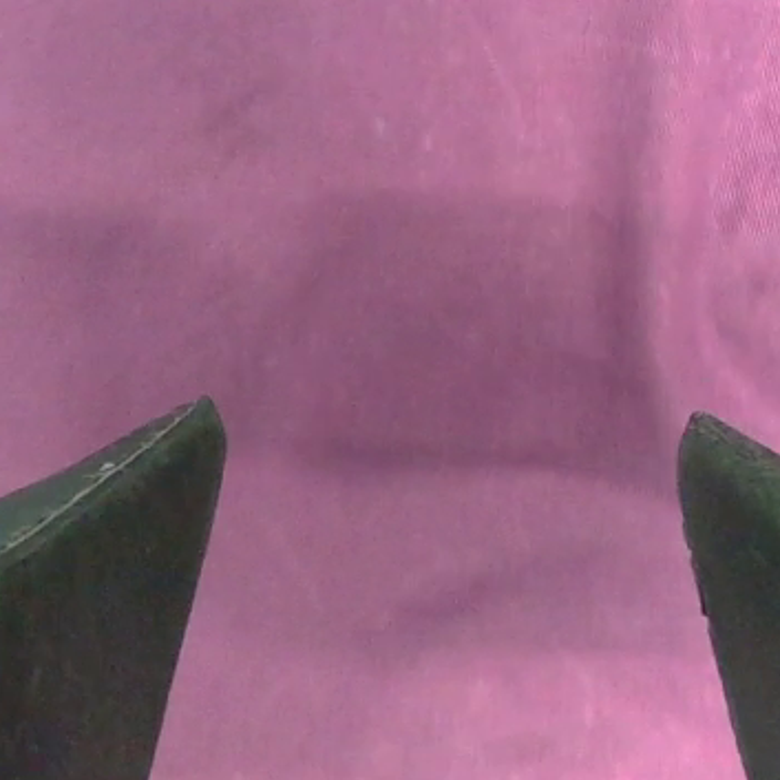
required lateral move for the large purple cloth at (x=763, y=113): right
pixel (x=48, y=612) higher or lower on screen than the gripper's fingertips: lower
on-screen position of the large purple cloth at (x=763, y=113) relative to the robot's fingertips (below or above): above
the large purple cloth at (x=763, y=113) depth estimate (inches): 6
